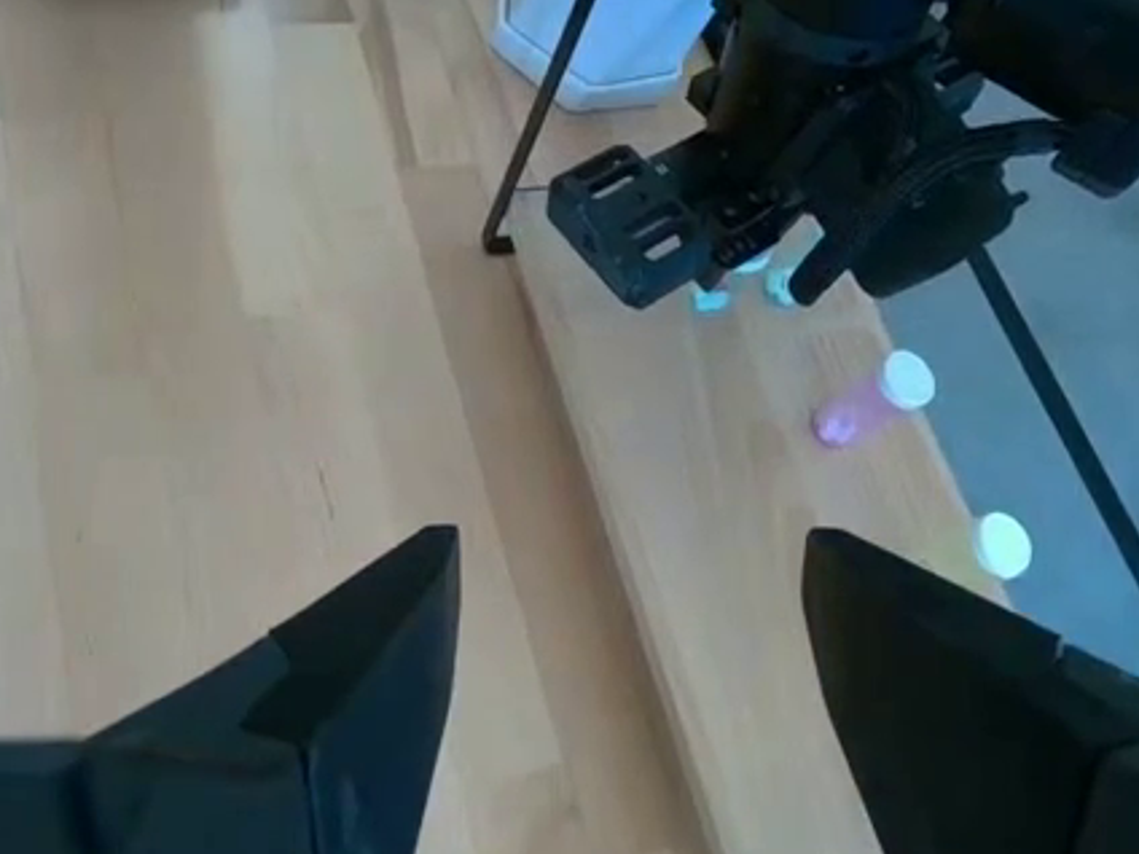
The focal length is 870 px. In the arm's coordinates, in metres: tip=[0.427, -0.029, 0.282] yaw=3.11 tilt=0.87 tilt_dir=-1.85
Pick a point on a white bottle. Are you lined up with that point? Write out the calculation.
White bottle: at (651, 14)
Where the gripper would land if lowered vertically: (380, 772)
Offset right in the picture: about 0.105 m
Offset up in the picture: about 0.381 m
Picture right, in the arm's axes = (cos(yaw), sin(yaw)) = (cos(3.11), sin(3.11)) = (-1.000, 0.032)
Picture up, in the arm's axes = (-sin(yaw), cos(yaw)) = (-0.032, -1.000)
Move = offset right * picture right + offset up * picture up = 0.105 * (-1.000, 0.032) + 0.381 * (-0.032, -1.000) = (-0.117, -0.378) m
Goal = tip + move = (0.427, -0.029) + (-0.117, -0.378) = (0.310, -0.407) m
Distance to move = sqrt((-0.117)^2 + (-0.378)^2) = 0.396 m
Lined up (within 0.02 m)? 0.396 >= 0.02, so no
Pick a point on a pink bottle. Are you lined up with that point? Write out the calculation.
Pink bottle: at (898, 393)
Where the gripper would land if lowered vertically: (380, 772)
Offset right in the picture: about 0.204 m
Offset up in the picture: about 0.153 m
Picture right, in the arm's axes = (cos(yaw), sin(yaw)) = (cos(3.11), sin(3.11)) = (-1.000, 0.032)
Picture up, in the arm's axes = (-sin(yaw), cos(yaw)) = (-0.032, -1.000)
Move = offset right * picture right + offset up * picture up = 0.204 * (-1.000, 0.032) + 0.153 * (-0.032, -1.000) = (-0.209, -0.146) m
Goal = tip + move = (0.427, -0.029) + (-0.209, -0.146) = (0.218, -0.175) m
Distance to move = sqrt((-0.209)^2 + (-0.146)^2) = 0.255 m
Lined up (within 0.02 m)? 0.255 >= 0.02, so no
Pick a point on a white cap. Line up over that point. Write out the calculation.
White cap: at (997, 535)
Where the gripper would land if lowered vertically: (380, 772)
Offset right in the picture: about 0.241 m
Offset up in the picture: about 0.090 m
Picture right, in the arm's axes = (cos(yaw), sin(yaw)) = (cos(3.11), sin(3.11)) = (-1.000, 0.032)
Picture up, in the arm's axes = (-sin(yaw), cos(yaw)) = (-0.032, -1.000)
Move = offset right * picture right + offset up * picture up = 0.241 * (-1.000, 0.032) + 0.090 * (-0.032, -1.000) = (-0.244, -0.082) m
Goal = tip + move = (0.427, -0.029) + (-0.244, -0.082) = (0.183, -0.111) m
Distance to move = sqrt((-0.244)^2 + (-0.082)^2) = 0.257 m
Lined up before moving (within 0.02 m)? 0.257 >= 0.02, so no
